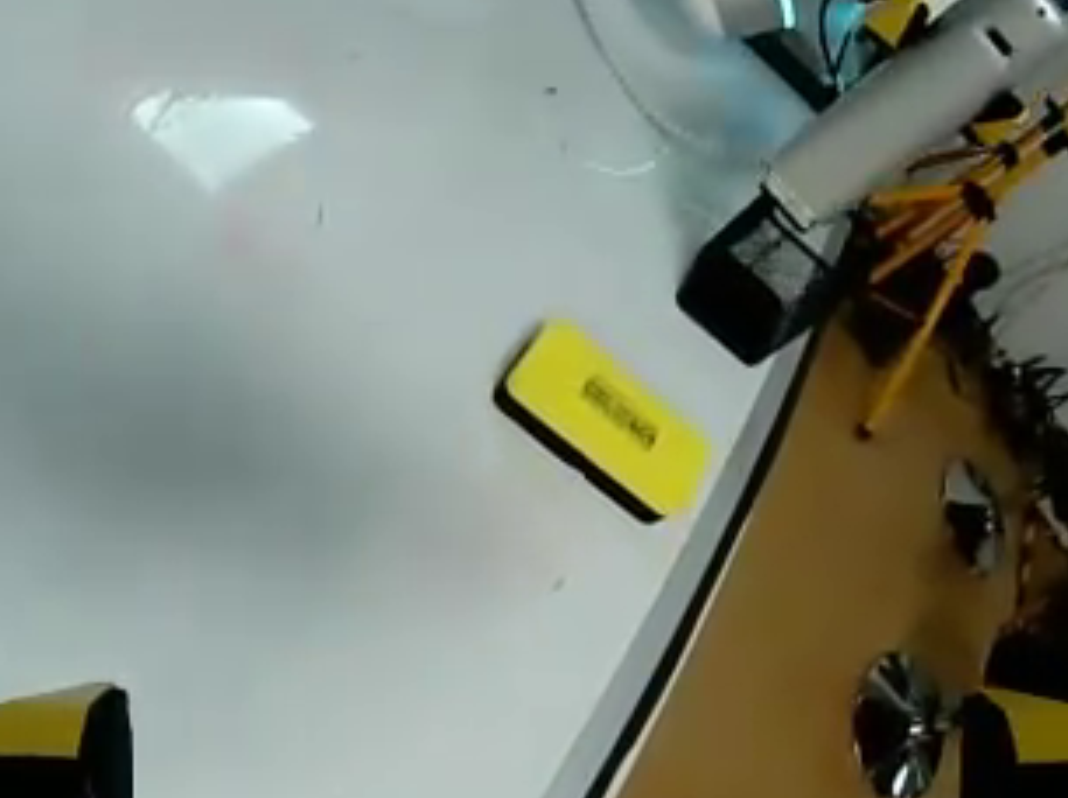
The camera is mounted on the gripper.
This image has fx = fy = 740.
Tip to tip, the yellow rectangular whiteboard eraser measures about 11.1 centimetres.
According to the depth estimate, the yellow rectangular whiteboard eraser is 35.7 centimetres from the camera.
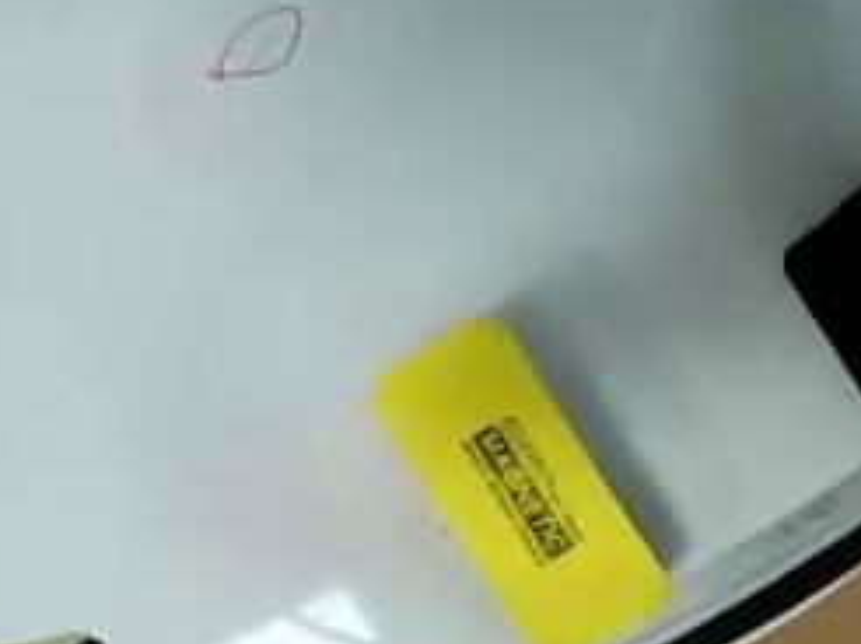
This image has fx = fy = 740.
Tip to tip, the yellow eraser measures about 11.0 centimetres.
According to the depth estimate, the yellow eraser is 22.7 centimetres from the camera.
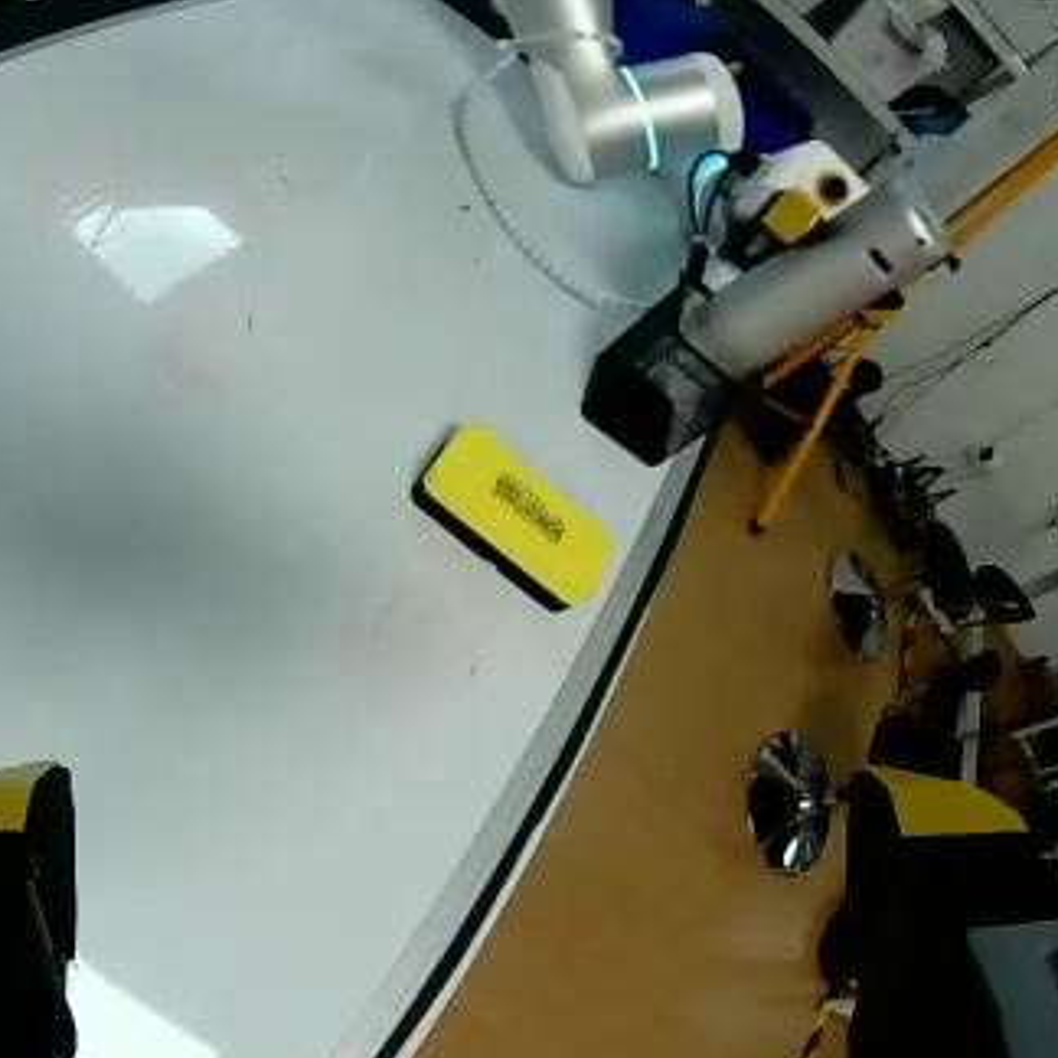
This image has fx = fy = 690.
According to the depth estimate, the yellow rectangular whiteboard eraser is 35.7 centimetres from the camera.
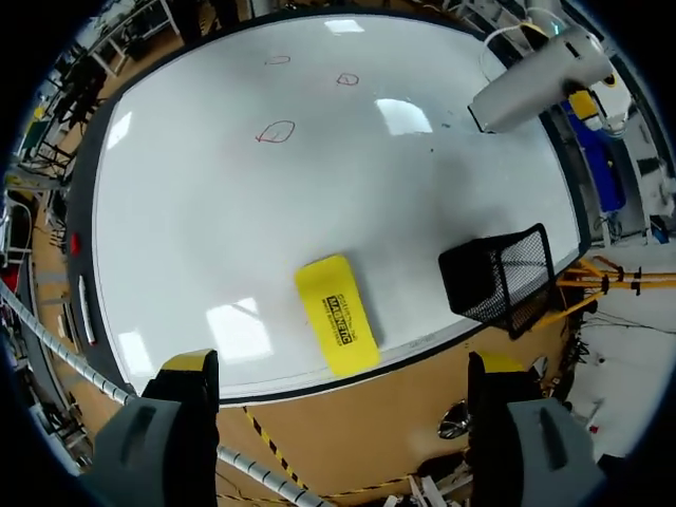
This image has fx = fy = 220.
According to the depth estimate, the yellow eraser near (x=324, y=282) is 18.8 centimetres from the camera.
